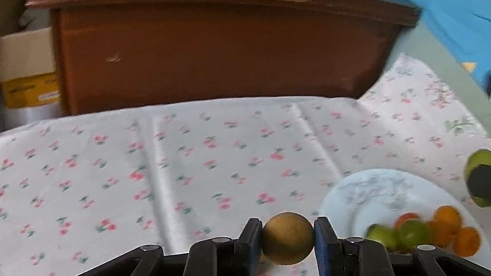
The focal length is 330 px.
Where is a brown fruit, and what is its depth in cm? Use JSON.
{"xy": [289, 234], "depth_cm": 13.9}
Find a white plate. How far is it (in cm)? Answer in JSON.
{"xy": [364, 199], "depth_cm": 34.7}
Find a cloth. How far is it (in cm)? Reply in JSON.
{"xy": [42, 203], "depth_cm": 24.3}
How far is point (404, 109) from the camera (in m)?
0.461
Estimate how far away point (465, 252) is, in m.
0.304
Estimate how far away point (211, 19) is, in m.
0.340
